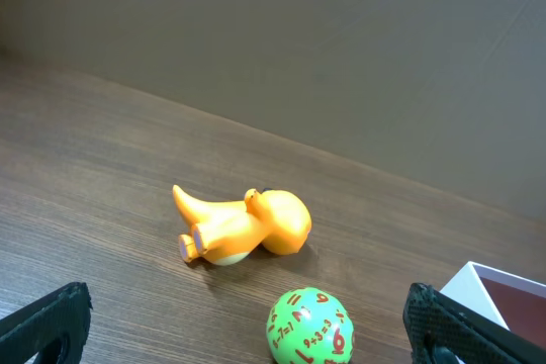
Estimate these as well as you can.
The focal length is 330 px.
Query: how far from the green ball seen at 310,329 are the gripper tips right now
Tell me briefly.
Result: roughly 6 inches
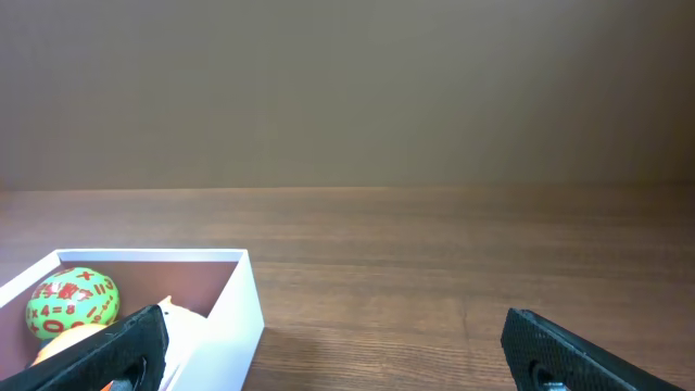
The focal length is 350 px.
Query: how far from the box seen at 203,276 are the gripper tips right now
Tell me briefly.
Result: roughly 10 inches
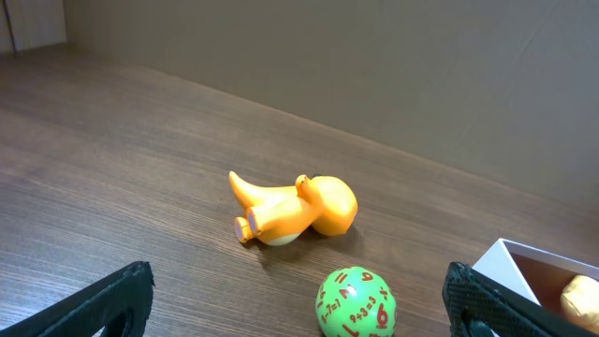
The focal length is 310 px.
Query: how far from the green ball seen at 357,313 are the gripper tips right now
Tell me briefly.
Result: roughly 6 inches
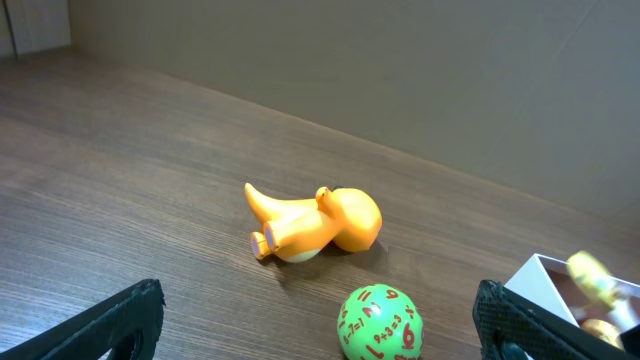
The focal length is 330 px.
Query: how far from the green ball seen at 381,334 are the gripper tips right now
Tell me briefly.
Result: roughly 6 inches
